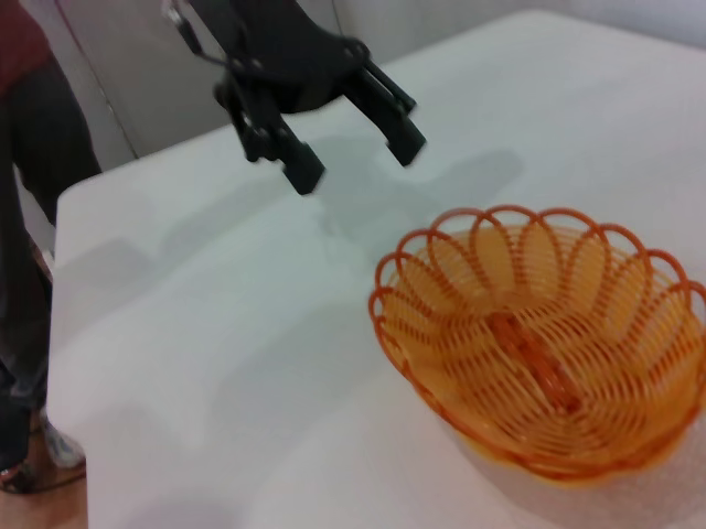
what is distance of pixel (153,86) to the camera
~199.5 cm.

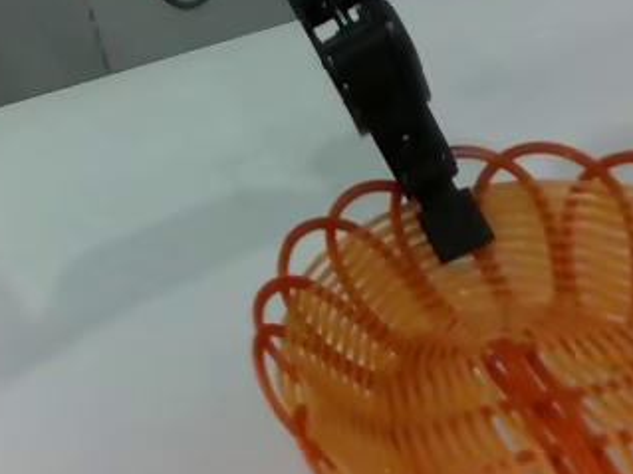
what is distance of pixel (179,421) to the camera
~45.0 cm.

